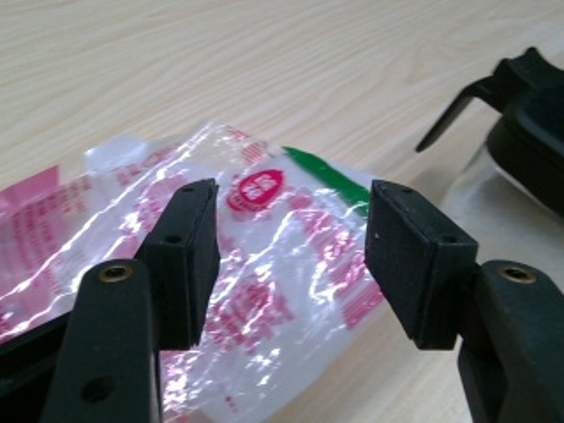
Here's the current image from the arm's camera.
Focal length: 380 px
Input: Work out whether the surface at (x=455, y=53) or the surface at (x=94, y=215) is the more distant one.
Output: the surface at (x=455, y=53)
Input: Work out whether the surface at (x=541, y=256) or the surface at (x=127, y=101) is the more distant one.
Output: the surface at (x=127, y=101)
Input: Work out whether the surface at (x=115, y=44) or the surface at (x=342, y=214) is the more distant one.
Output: the surface at (x=115, y=44)
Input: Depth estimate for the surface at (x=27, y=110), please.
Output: ~239mm
